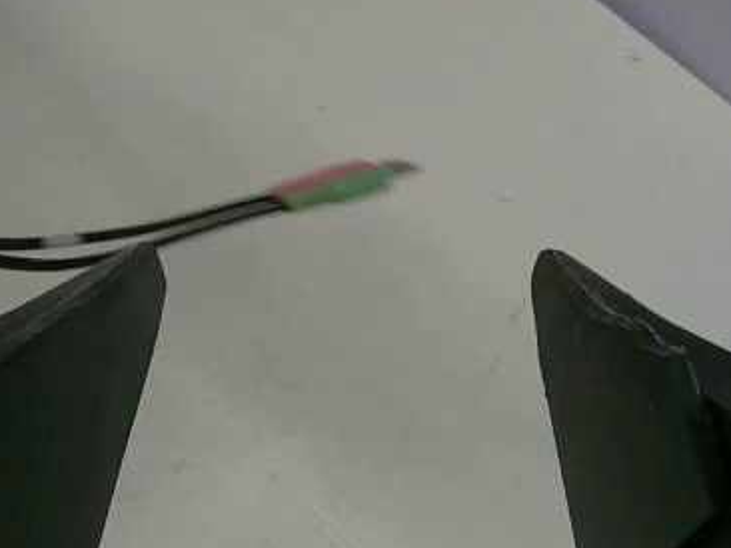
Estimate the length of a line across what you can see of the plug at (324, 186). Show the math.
Real size ≈ 8.9 cm
Opposite edges: (272, 197), (419, 168)
Apparent size = √((419 − 272)² + (197 − 168)²) = 150 px
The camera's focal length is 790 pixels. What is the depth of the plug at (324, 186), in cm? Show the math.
Depth = focal length × real size ÷ apparent size = 790 × 8.9 ÷ 150 = 46.9 cm
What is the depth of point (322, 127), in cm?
46.8
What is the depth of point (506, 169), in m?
0.477
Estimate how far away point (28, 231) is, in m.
0.411
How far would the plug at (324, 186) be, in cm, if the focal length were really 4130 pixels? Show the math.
Depth = focal length × real size ÷ apparent size = 4130 × 8.9 ÷ 150 = 245.0 cm
